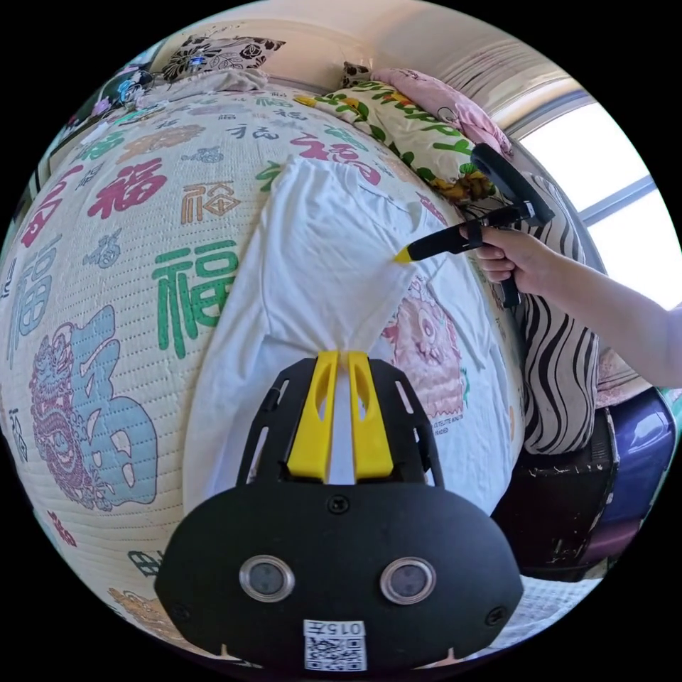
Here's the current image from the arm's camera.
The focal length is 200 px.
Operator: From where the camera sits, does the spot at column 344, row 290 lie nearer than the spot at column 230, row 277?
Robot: No
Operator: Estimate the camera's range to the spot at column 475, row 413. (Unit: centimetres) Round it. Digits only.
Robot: 29
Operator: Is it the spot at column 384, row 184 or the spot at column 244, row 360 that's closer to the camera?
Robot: spot at column 244, row 360
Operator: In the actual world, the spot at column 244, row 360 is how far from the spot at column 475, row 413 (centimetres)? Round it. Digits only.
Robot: 35
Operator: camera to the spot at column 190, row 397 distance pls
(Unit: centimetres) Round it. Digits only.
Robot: 12
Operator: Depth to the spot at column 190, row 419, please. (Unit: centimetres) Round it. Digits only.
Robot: 12
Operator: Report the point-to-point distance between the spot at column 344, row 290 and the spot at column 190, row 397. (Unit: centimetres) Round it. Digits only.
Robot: 18
